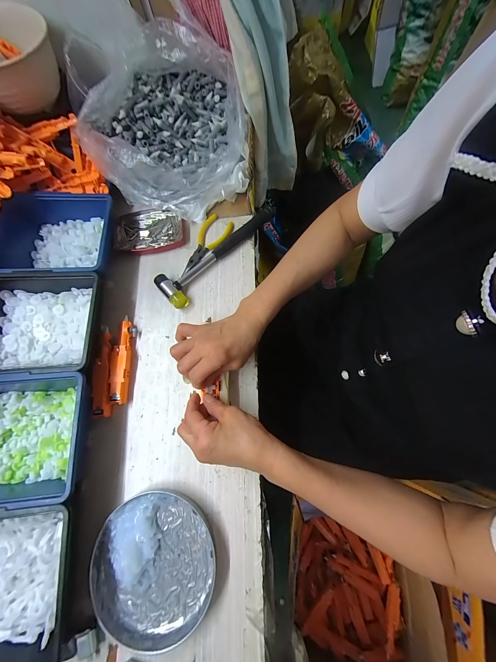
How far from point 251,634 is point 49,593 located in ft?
0.738

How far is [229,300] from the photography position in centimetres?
38.6

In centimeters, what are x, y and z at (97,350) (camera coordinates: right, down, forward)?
(-22.3, 2.8, 35.9)

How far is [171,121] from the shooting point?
1.477 feet

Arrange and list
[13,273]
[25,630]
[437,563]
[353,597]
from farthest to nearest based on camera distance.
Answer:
[353,597]
[13,273]
[25,630]
[437,563]

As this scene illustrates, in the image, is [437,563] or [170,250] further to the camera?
[170,250]

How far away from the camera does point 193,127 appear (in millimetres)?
447

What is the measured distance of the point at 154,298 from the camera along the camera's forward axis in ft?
1.310

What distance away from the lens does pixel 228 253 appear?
40.4 cm

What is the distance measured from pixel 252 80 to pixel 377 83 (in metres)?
1.737

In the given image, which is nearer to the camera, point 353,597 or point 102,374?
point 102,374

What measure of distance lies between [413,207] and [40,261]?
53.6cm

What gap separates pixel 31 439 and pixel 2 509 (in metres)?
0.085

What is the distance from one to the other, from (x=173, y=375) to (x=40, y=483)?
0.661ft

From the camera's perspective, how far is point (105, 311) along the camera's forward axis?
39.1 cm

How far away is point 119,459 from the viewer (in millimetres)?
334

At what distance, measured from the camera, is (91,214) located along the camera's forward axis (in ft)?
1.374

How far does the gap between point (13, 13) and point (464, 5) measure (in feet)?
4.798

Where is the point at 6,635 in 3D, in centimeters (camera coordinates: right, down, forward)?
(-25.2, 31.7, 25.3)

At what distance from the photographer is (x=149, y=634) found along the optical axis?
270 mm

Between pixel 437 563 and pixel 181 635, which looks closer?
pixel 437 563

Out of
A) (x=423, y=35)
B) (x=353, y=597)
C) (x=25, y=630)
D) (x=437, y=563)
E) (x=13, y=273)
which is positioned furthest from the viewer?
(x=423, y=35)

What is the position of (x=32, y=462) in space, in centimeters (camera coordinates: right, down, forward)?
(-28.4, 17.4, 32.0)
